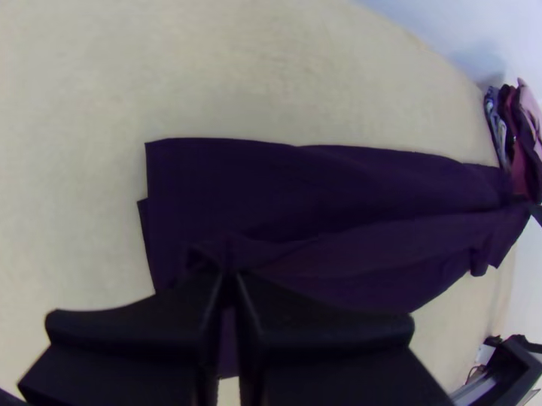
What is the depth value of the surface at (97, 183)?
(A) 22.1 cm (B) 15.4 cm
(B)

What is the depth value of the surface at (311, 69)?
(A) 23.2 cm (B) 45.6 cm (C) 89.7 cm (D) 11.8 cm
(A)

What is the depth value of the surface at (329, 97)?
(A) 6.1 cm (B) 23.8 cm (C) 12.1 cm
(B)

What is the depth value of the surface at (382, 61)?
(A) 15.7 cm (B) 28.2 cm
(B)

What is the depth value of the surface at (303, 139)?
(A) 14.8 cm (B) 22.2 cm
(B)

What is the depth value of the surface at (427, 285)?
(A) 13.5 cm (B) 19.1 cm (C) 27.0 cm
(C)

